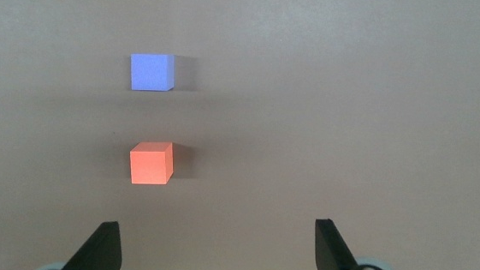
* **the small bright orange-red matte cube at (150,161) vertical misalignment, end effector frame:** Down 8.8 centimetres
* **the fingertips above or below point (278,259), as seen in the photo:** Above
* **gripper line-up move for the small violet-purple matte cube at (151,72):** Left 13.3 centimetres / up 6.8 centimetres
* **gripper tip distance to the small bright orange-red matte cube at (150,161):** 44.5 centimetres
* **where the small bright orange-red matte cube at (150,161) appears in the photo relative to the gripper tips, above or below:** Above
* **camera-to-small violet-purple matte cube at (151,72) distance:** 55.3 centimetres
